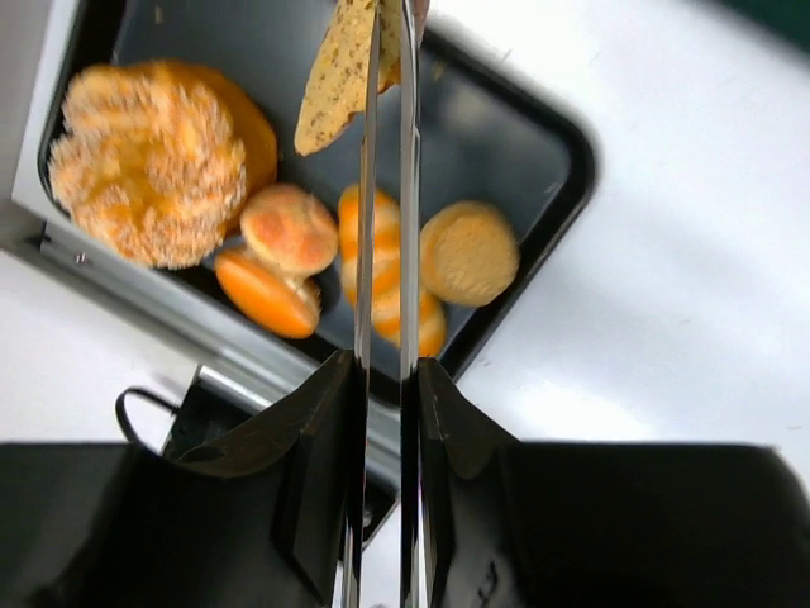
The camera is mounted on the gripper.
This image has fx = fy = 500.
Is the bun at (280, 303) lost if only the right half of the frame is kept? yes
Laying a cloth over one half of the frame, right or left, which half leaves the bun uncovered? right
